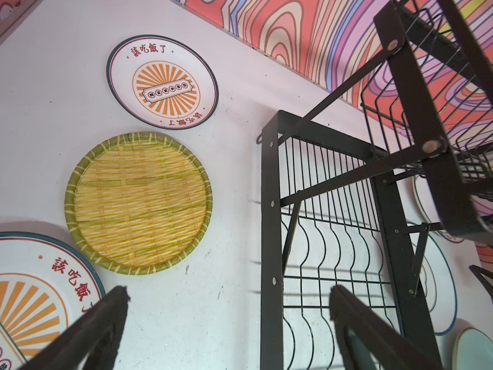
Query: how much left or right till im lined up with the dish rack near <335, 229>
Result: 207 millimeters to the right.
Query: Would the dish rack near <335, 229> remain out ahead of the end effector after it moves 100 millimeters forward?
Result: Yes.
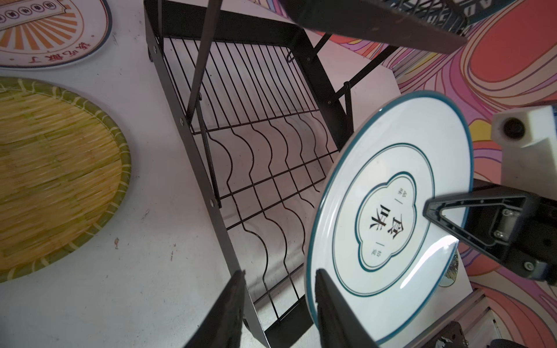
Query: how much left or right till im lined up with the dish rack near <264, 123>
Result: 24 millimeters to the left.
Query: Would the dish rack near <264, 123> remain out ahead of the end effector after it moves 400 millimeters forward?
Result: No.
